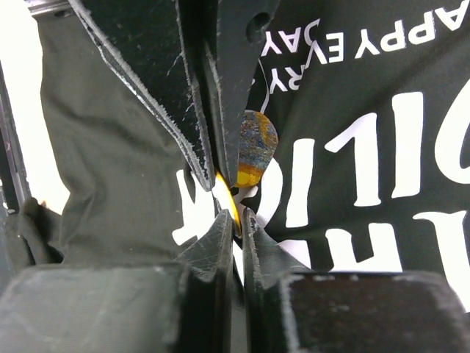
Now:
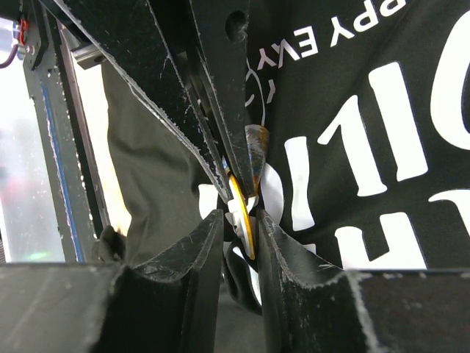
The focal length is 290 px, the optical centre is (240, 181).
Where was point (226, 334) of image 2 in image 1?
hidden
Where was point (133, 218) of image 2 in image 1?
[71, 195]
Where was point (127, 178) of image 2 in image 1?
[66, 146]
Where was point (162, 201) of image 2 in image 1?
[114, 180]
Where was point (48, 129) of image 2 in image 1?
out of view
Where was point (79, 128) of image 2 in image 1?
out of view
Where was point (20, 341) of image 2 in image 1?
on the gripper
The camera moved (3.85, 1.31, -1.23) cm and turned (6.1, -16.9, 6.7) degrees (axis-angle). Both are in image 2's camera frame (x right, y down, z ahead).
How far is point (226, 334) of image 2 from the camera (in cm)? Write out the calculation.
In image 1: hidden, so can't triangulate
Depth by eye: about 19.8 cm
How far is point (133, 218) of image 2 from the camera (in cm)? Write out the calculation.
In image 1: (71, 195)
Lens distortion: small
Corrected for the turn = (71, 195) rotated by (-6.1, 16.9, -6.7) degrees = (174, 236)
Disparity in x = 174 - 133 = 41 px
Pixels from centre = 174 - 240 = -66 px
Depth = (focal length * move right - pixels from centre * move ahead) / disparity = (290 * 3.85 - (-66) * (-1.23)) / 41 = (1116.5 - 81.18) / 41 = 1035.32 / 41 = 25.3 cm
